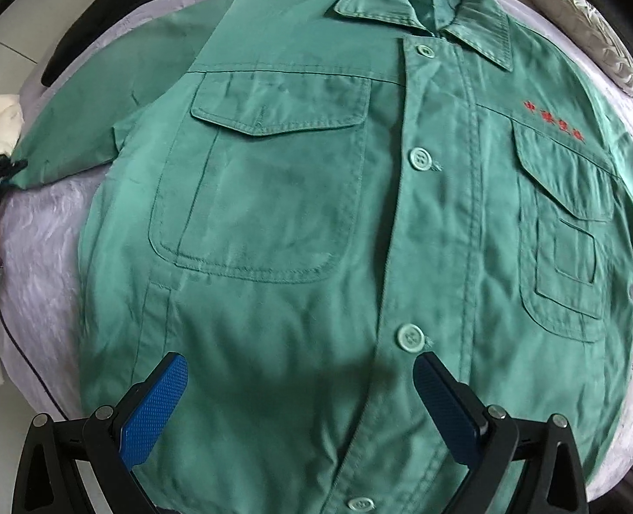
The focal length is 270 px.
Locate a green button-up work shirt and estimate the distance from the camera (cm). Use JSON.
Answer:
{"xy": [289, 226], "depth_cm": 15.2}

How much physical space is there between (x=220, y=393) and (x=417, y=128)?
20.9 cm

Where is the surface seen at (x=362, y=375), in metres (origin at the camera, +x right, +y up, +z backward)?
(0.025, -0.063, -0.132)

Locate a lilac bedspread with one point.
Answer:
(41, 252)

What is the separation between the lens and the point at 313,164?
0.158 meters

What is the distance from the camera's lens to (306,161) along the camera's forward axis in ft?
0.519

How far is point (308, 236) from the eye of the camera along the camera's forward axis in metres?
0.150

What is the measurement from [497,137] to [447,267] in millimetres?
112

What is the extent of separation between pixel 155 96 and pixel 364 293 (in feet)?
0.756

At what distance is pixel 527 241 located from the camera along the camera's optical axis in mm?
137

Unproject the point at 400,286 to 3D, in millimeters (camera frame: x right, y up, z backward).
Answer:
(46, -16, -140)

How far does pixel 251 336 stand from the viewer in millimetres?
142

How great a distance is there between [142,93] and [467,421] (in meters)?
0.299

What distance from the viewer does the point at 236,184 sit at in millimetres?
159

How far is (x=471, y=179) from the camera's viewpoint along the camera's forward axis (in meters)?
0.146

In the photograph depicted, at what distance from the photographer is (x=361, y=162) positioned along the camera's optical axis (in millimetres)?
155
